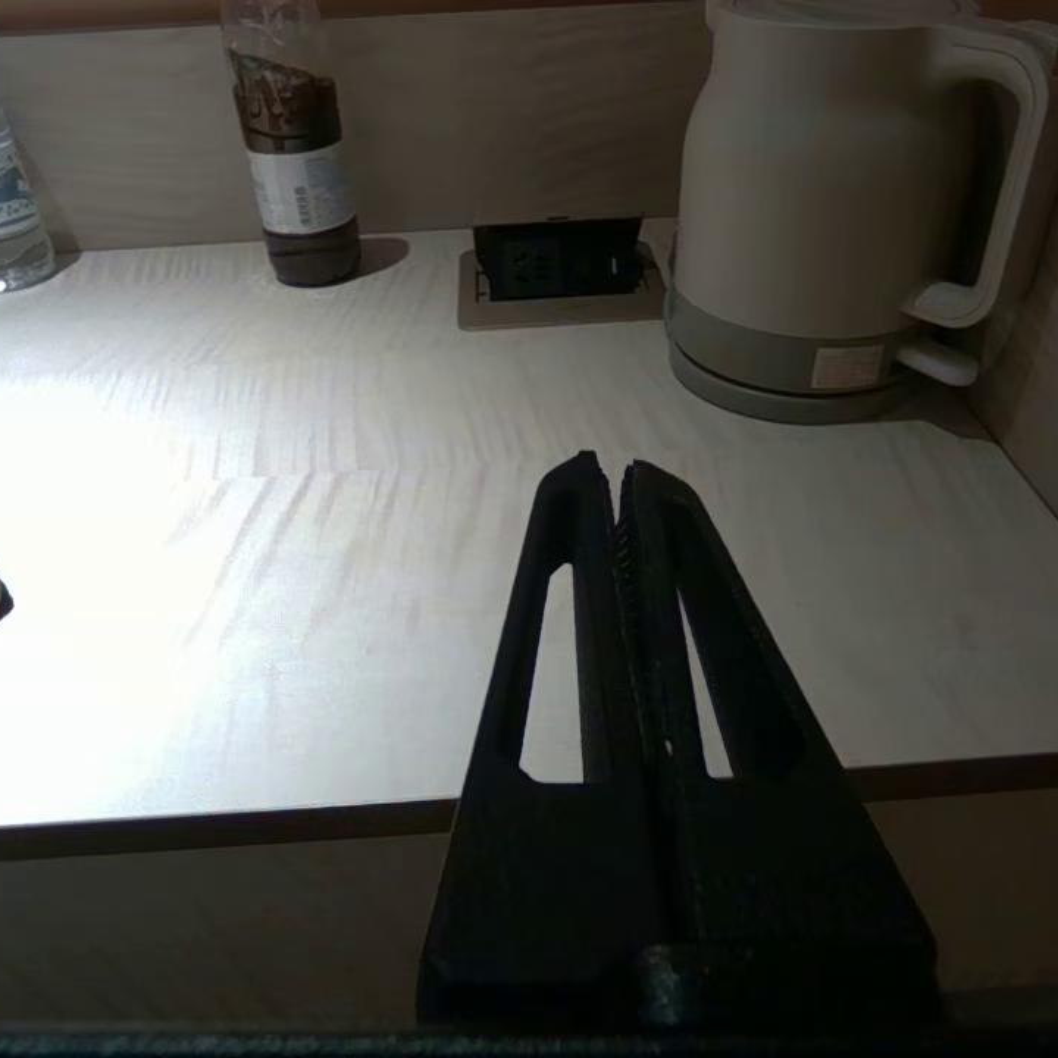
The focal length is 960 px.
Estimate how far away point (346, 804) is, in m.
0.32
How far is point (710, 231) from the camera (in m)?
0.47
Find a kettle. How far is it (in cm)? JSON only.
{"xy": [828, 156], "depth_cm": 41.8}
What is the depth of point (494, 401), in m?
0.53
